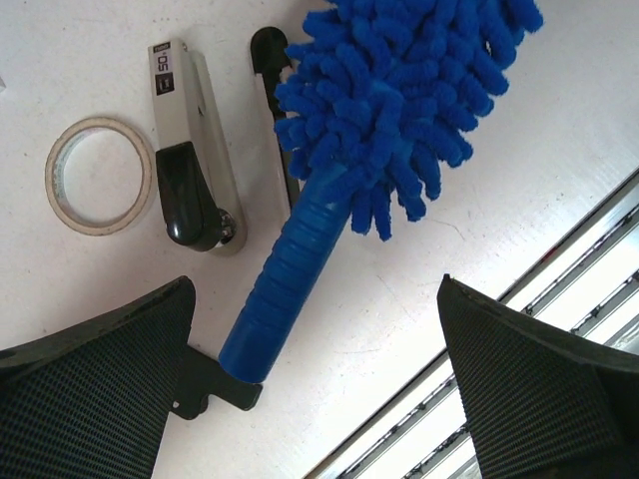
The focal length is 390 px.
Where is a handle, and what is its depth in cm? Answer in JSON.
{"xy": [285, 289], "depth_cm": 15.8}
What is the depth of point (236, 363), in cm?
16.0
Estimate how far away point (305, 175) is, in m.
0.17
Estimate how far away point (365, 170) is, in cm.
15.1
